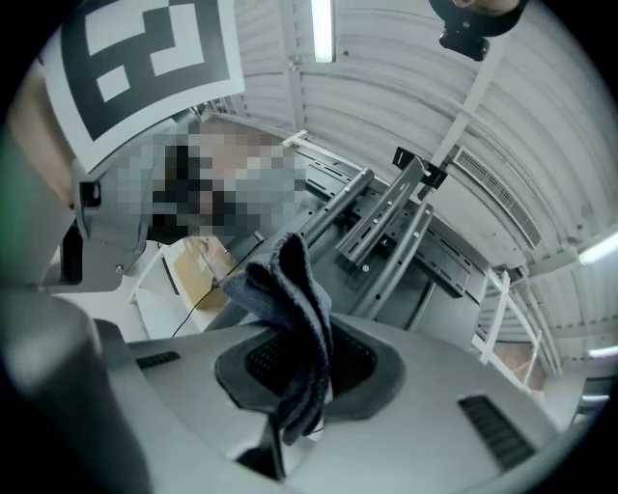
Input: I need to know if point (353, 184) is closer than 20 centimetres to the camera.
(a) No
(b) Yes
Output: (a)
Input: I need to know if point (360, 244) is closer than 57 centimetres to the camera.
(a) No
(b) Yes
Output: (b)
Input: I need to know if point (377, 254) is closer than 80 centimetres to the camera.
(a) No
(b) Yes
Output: (b)
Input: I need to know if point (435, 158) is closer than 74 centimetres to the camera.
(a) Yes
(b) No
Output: (b)
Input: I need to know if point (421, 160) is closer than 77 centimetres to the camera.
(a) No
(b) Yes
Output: (b)
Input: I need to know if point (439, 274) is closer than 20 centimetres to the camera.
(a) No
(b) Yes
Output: (a)
